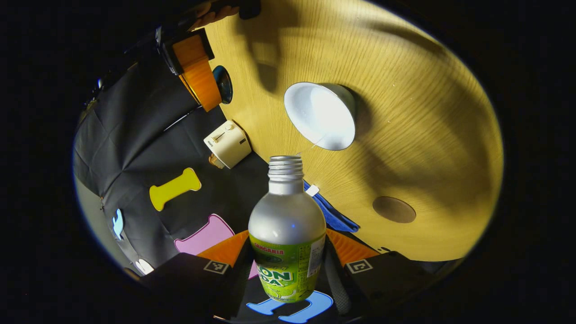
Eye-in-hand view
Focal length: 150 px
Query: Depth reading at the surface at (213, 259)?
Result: The surface at (213, 259) is at a depth of 7.2 cm.
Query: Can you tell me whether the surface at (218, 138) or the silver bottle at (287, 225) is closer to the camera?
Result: Of the silver bottle at (287, 225) and the surface at (218, 138), the one nearer the lens is the silver bottle at (287, 225).
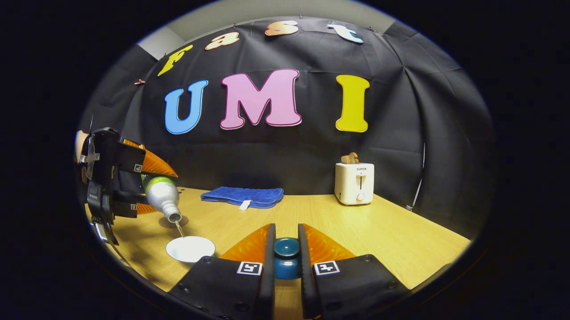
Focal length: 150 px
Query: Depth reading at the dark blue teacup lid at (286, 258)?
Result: The dark blue teacup lid at (286, 258) is at a depth of 8.6 cm.
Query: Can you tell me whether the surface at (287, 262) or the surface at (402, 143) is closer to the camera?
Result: Of the surface at (402, 143) and the surface at (287, 262), the one nearer the lens is the surface at (287, 262).
